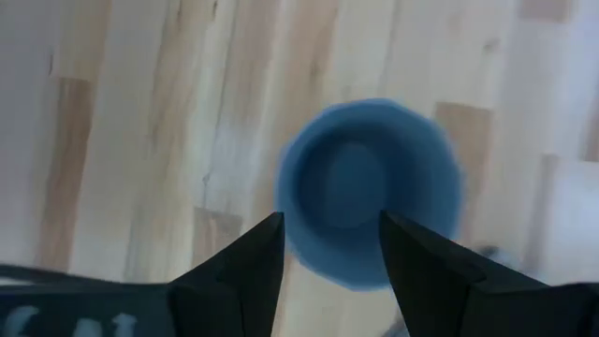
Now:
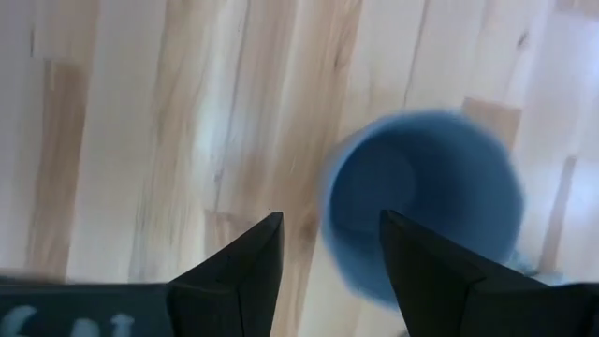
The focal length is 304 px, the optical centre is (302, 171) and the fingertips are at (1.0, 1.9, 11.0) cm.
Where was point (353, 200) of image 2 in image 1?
[331, 199]
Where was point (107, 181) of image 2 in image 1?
[107, 183]
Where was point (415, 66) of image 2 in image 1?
[386, 73]
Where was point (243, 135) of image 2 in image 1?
[229, 139]
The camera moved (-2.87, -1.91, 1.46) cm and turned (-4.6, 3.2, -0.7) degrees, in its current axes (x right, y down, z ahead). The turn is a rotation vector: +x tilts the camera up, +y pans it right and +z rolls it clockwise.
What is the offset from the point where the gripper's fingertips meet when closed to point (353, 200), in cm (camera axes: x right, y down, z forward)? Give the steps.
Same point in image 1: (331, 199)
Lens distortion: small
With the camera's turn undone = (331, 199) rotated by (4.6, -3.2, 0.7) degrees = (314, 175)
Shift in x = 314 - 353 = -39 px
Pixels from centre = 314 - 302 = 12 px
Depth = (focal length * move right - pixels from centre * move ahead) / shift = (304 * (-2.87) - 12 * 1.46) / (-39) = (-872.48 - 17.52) / (-39) = -890 / (-39) = 22.8 cm
Right of the camera = (x - centre x) * depth / focal length = (353 - 302) * 22.8 / 304 = 3.8 cm
Down from the camera = (y - centre y) * depth / focal length = (200 - 171) * 22.8 / 304 = 2.2 cm
From the fingertips = (right, down, depth) - fingertips = (3.8, 2.2, 22.8) - (1.0, 1.9, 11.0) = (2.8, 0.3, 11.8) cm
Between the fingers? no
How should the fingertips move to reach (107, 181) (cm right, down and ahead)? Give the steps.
Same point in image 1: (107, 183)
Lens distortion: small
With the camera's turn undone = (107, 183) rotated by (4.6, -3.2, 0.7) degrees = (82, 156)
Shift in x = 82 - 107 = -25 px
Pixels from centre = 82 - 302 = -220 px
Depth = (focal length * move right - pixels from centre * move ahead) / shift = (304 * (-2.87) - (-220) * 1.46) / (-25) = (-872.48 - (-321.2)) / (-25) = -551.28 / (-25) = 22.1 cm
Right of the camera ≈ -14.4 cm
Down from the camera ≈ 0.7 cm
From the fingertips = (right, down, depth) - fingertips = (-14.4, 0.7, 22.1) - (1.0, 1.9, 11.0) = (-15.4, -1.2, 11.1) cm
Between the fingers? no
